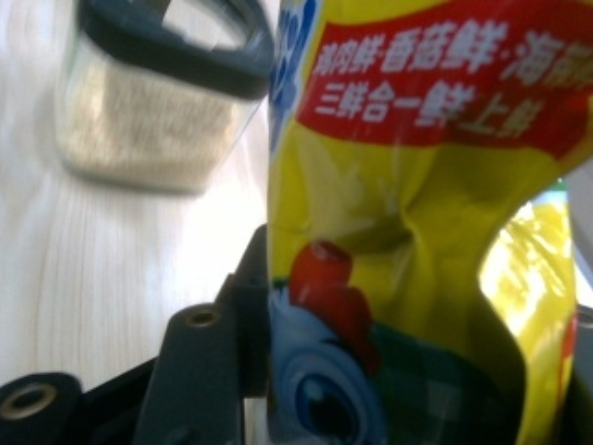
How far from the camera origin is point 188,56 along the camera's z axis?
14.0cm

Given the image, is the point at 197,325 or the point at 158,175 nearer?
the point at 197,325

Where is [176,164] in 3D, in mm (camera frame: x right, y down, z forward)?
(-54, -27, 188)

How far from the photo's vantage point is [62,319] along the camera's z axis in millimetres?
153

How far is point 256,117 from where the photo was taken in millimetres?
278

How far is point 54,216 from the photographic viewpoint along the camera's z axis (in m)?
0.173

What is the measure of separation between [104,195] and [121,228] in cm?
1.8

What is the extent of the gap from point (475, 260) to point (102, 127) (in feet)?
0.552

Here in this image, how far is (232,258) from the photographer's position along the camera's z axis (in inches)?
8.04

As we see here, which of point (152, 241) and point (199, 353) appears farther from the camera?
point (152, 241)

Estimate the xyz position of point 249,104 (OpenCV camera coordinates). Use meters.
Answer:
(-0.019, -0.048, 0.168)

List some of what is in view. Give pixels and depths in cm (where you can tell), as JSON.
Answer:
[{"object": "jar", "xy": [160, 119], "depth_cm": 17.6}, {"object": "bag", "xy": [438, 186]}]

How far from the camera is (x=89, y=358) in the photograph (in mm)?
151

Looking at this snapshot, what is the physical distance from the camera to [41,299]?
0.154 metres

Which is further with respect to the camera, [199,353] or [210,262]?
[210,262]

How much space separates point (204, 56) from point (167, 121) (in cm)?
4.3

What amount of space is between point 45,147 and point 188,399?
17.1cm

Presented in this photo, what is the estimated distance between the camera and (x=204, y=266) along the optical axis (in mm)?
194
